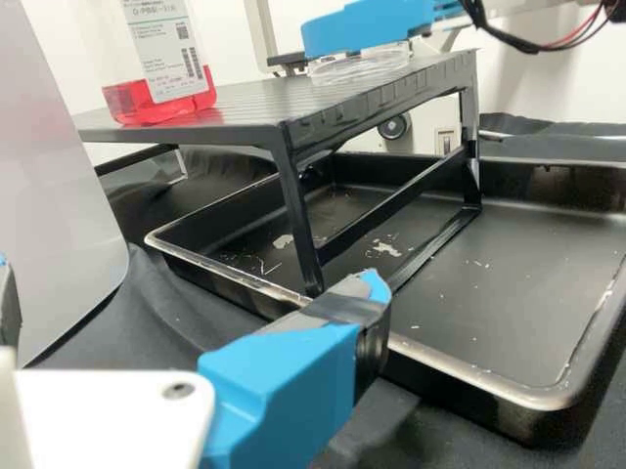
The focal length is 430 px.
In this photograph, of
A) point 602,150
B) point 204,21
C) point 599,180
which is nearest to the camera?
point 599,180

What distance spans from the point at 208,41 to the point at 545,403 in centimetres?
105.7

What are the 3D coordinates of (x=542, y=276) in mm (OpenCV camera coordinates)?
(173, 30, 330)

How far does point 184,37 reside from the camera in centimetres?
35.7

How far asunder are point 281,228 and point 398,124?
230mm

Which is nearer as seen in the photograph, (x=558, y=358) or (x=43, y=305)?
(x=558, y=358)

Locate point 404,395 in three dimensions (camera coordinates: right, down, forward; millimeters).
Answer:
(53, 91, 250)

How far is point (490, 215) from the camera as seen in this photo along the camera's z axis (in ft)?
1.424

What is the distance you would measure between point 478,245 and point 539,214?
80 mm

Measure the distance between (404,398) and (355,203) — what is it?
12.34 inches

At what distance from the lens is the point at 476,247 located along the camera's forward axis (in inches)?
15.13

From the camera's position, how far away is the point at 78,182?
395 mm

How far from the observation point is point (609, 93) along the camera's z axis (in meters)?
0.641

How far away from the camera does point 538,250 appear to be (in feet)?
1.186

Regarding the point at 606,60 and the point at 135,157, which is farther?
the point at 135,157

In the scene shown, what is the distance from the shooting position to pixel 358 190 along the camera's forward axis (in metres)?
0.572

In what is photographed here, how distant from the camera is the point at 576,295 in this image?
30.3 centimetres

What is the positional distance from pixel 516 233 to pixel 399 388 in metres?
0.212

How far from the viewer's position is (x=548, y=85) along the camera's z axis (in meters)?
0.687

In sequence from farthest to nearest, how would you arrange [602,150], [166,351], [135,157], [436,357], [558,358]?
[135,157] → [602,150] → [166,351] → [558,358] → [436,357]

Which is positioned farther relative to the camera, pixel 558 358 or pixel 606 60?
pixel 606 60

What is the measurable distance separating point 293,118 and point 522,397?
173 mm

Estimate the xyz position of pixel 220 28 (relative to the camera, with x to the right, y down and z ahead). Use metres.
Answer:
(-0.204, -0.469, 0.999)
